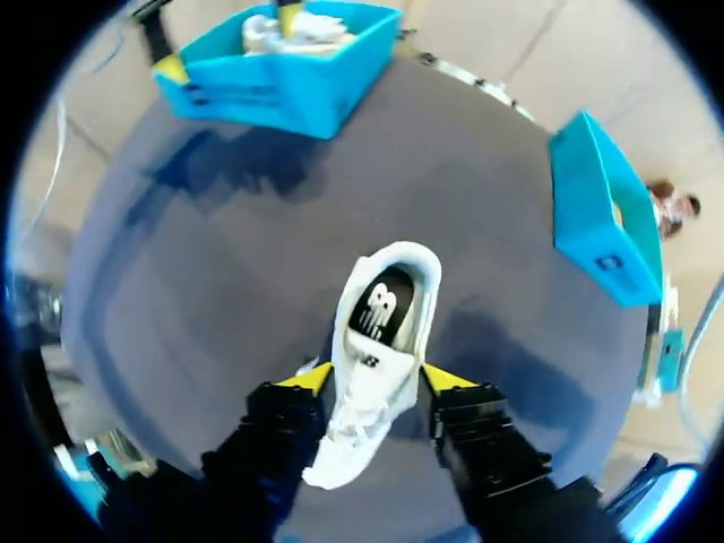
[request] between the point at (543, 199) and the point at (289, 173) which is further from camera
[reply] The point at (543, 199).
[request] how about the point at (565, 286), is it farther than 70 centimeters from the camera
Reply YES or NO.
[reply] NO.
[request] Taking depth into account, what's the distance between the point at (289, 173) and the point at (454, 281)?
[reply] 26.4 centimeters.
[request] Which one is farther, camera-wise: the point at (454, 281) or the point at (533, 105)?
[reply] The point at (533, 105).
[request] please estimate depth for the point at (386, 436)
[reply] 25.6 centimeters.
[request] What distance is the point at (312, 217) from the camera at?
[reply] 28.2 centimeters.
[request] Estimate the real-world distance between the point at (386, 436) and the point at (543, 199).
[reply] 47.0 centimeters.
